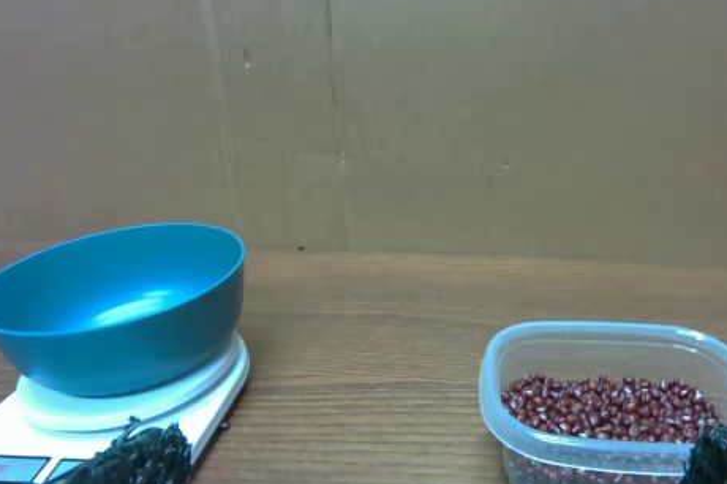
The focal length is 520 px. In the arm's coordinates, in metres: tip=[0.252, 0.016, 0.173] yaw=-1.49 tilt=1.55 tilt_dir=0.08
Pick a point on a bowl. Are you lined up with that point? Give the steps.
Bowl: pixel (138, 280)
Going straight down, the gripper lands: below the picture
Offset right in the picture ~ -0.255 m
Offset up in the picture ~ 0.306 m
Picture right, in the arm's axes = (cos(yaw), sin(yaw)) = (cos(-1.49), sin(-1.49)) = (0.081, -0.997)
Picture up, in the arm's axes = (-sin(yaw), cos(yaw)) = (0.997, 0.081)
Move = offset right * picture right + offset up * picture up = -0.255 * (0.081, -0.997) + 0.306 * (0.997, 0.081) = (0.284, 0.279) m
New position = tip + move = (0.252, 0.016) + (0.284, 0.279) = (0.536, 0.295) m
Distance to move = sqrt(0.284**2 + 0.279**2) = 0.398 m
Lined up (within 0.02 m)? 0.398 >= 0.02, so no
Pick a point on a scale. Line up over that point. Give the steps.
Scale: pixel (46, 429)
Going straight down, the gripper lands: below the picture
Offset right in the picture ~ -0.250 m
Offset up in the picture ~ 0.171 m
Picture right, in the arm's axes = (cos(yaw), sin(yaw)) = (cos(-1.49), sin(-1.49)) = (0.081, -0.997)
Picture up, in the arm's axes = (-sin(yaw), cos(yaw)) = (0.997, 0.081)
Move = offset right * picture right + offset up * picture up = -0.250 * (0.081, -0.997) + 0.171 * (0.997, 0.081) = (0.150, 0.263) m
New position = tip + move = (0.252, 0.016) + (0.150, 0.263) = (0.402, 0.279) m
Distance to move = sqrt(0.150**2 + 0.263**2) = 0.303 m
Lined up to begin with (within 0.02 m)? 0.303 >= 0.02, so no
